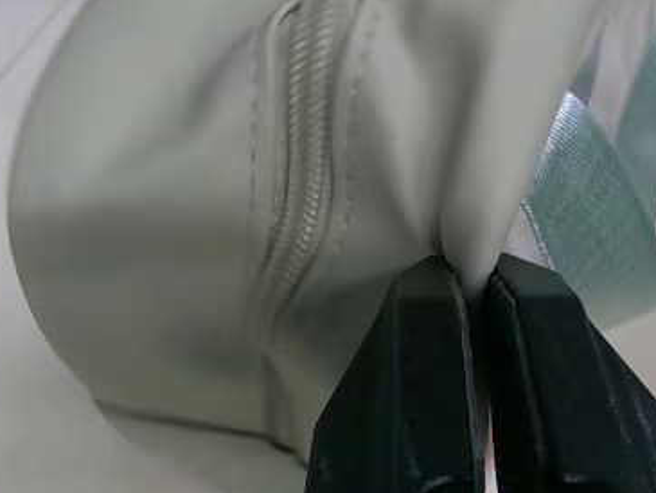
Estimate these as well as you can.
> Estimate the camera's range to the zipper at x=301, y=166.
The zipper at x=301, y=166 lies at roughly 104 mm from the camera.
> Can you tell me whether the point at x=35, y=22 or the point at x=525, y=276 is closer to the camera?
In the depth comparison of the point at x=35, y=22 and the point at x=525, y=276, the closer one is the point at x=525, y=276.
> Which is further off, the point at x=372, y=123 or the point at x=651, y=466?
Comparing the point at x=651, y=466 and the point at x=372, y=123, the more distant object is the point at x=372, y=123.
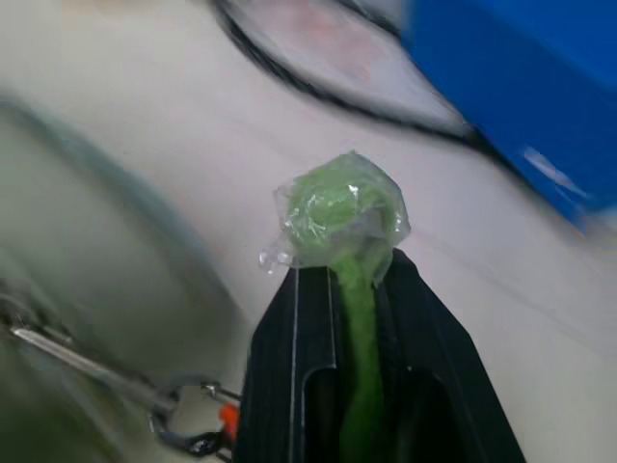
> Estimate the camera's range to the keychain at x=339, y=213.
The keychain at x=339, y=213 lies at roughly 79 mm from the camera.
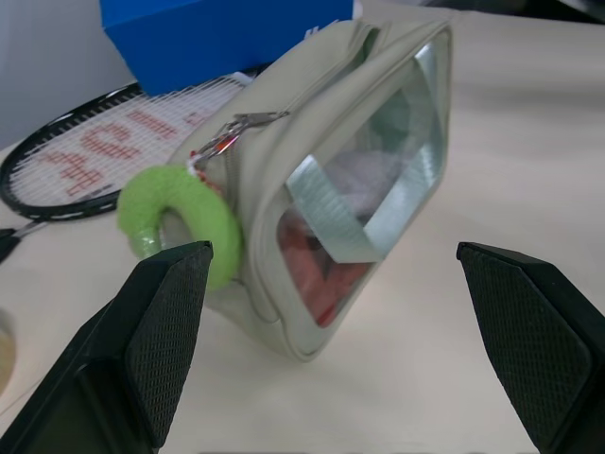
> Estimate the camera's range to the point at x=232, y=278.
The point at x=232, y=278 lies at roughly 186 mm from the camera.
